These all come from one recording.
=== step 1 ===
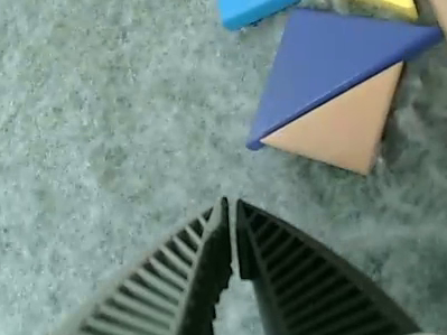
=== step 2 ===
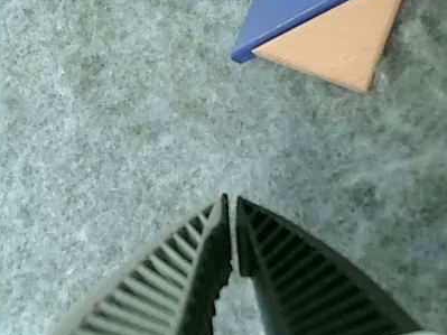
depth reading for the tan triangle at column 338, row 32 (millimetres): 132
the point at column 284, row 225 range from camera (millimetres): 112
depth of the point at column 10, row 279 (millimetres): 195
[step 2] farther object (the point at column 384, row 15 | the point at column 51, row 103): point at column 51, row 103
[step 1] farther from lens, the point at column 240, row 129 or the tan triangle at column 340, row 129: point at column 240, row 129
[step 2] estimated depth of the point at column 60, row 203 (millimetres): 186
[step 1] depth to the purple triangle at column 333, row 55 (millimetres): 147
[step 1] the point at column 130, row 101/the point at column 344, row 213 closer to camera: point at column 344, row 213
